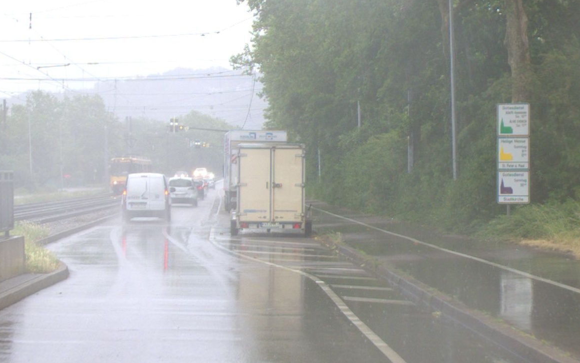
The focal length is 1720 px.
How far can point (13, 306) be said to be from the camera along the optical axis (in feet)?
65.0

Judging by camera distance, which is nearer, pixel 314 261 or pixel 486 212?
pixel 486 212

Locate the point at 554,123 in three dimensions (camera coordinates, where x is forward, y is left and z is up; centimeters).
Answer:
(3930, -602, 132)

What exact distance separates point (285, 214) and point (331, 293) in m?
8.71

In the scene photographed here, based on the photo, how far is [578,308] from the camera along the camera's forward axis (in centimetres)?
3921

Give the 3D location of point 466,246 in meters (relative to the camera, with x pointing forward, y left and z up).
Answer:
(39.41, -4.03, -1.47)

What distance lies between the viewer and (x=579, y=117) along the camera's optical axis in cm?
3925

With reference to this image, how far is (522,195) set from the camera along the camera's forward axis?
129ft

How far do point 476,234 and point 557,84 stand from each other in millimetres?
4580

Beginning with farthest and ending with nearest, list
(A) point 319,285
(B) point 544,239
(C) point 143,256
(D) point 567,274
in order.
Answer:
(C) point 143,256, (A) point 319,285, (D) point 567,274, (B) point 544,239

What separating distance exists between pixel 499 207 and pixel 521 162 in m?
1.44

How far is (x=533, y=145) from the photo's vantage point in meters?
39.2

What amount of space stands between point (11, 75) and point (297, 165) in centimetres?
1948

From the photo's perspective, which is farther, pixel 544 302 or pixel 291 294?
pixel 291 294

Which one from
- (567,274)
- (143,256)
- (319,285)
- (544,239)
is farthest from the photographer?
(143,256)

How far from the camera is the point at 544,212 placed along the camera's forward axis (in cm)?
3910

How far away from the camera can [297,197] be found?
4807 centimetres

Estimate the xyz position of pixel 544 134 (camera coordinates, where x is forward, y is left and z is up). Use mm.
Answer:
(39141, -5764, 1060)

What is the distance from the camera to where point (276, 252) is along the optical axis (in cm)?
4804

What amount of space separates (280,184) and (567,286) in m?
11.3

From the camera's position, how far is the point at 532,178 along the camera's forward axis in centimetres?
3925

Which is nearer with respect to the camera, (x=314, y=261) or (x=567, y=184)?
(x=567, y=184)

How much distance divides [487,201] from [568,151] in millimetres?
2373
